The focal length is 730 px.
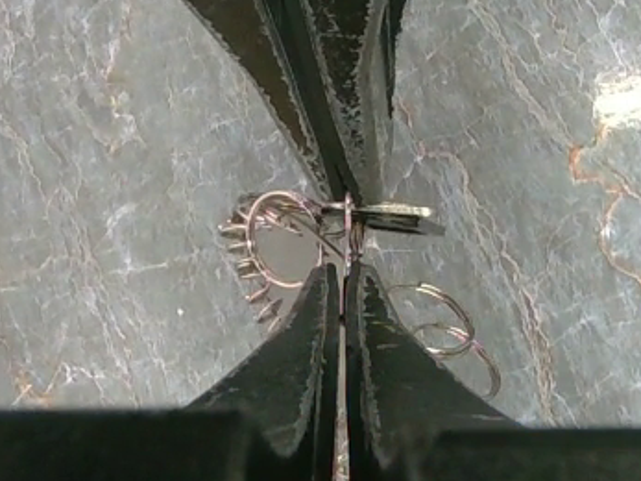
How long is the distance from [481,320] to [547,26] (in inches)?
4.68

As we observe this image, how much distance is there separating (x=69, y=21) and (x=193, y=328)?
0.553 feet

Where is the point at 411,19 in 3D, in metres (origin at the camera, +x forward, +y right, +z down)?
(0.298, 0.038, -0.093)

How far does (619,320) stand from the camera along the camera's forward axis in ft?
0.87

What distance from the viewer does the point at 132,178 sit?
34.8 centimetres

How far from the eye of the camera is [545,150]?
27.7 cm

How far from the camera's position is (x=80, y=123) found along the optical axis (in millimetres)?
360

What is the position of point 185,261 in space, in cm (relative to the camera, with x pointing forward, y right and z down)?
(33.5, -6.1, 0.9)

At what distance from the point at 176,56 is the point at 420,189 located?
13.5 centimetres

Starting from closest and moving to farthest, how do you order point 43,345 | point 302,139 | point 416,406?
point 416,406 < point 302,139 < point 43,345

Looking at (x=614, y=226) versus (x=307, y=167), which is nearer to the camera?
(x=307, y=167)

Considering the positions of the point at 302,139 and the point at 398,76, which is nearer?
the point at 302,139

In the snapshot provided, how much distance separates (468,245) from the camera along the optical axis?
0.943 ft

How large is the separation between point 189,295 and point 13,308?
0.10m

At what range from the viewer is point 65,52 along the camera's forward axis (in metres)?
0.36

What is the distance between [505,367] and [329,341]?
192 millimetres

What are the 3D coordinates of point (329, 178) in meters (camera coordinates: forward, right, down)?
(0.132, 0.002, -0.011)

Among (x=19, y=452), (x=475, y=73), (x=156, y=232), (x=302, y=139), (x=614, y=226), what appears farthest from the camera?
(x=156, y=232)

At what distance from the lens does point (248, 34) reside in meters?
0.10

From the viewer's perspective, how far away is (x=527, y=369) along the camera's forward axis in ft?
0.91

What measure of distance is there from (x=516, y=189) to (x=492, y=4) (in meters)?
0.08

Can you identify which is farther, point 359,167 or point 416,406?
point 359,167

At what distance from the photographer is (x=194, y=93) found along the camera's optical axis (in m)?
0.34
